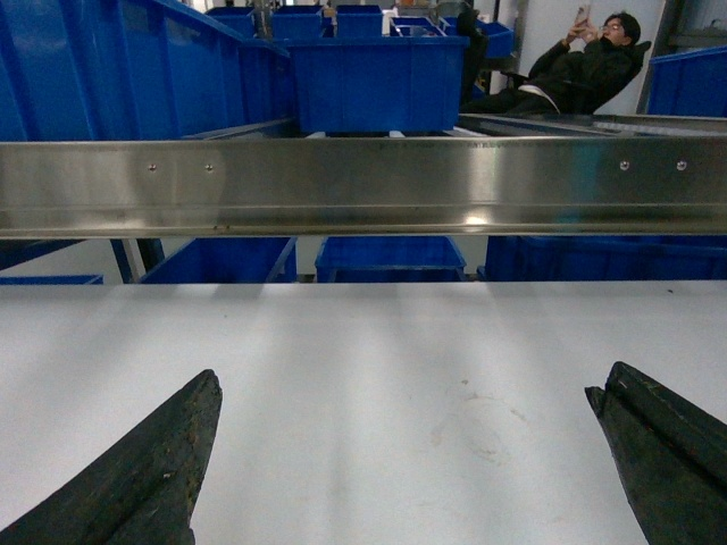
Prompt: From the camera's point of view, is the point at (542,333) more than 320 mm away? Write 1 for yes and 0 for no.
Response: 1

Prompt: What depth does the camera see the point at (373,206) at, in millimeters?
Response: 475 mm

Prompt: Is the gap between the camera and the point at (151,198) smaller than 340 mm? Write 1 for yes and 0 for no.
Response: 0

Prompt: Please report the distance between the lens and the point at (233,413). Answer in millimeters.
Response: 382 mm

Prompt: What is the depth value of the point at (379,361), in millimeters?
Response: 439 mm

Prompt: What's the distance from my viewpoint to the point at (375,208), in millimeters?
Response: 477 mm

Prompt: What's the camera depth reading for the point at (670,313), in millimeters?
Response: 507 mm

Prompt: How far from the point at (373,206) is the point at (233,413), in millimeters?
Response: 240 mm

